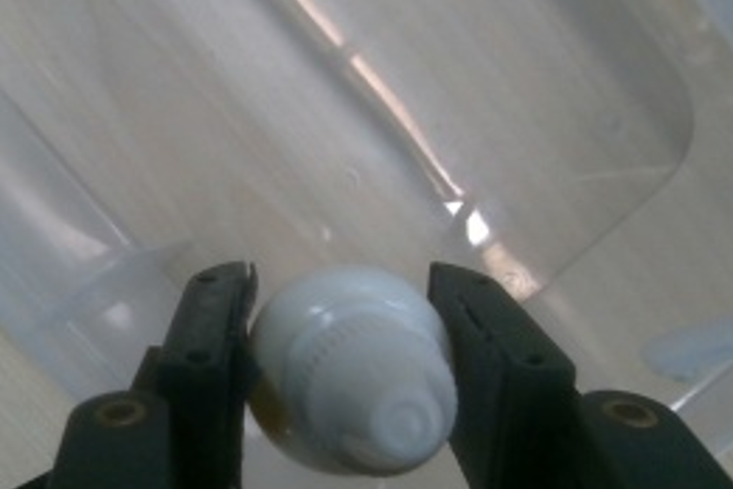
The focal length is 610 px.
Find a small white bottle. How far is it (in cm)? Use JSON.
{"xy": [352, 394], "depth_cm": 7.4}
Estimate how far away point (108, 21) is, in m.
0.202
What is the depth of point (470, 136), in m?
0.209
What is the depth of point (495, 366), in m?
0.077
